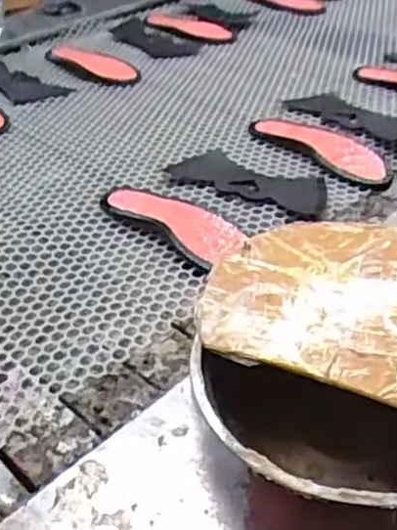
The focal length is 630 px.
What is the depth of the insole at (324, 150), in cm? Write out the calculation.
Edge pixels: (256, 120), (389, 184)
Real span: about 19.9 cm
Span in the image = sqrt((389 - 256)^2 + (184 - 120)^2) = 148 px
Distance = focal length * real span / span in the image = 630 * 19.9 / 148 = 84.7 cm
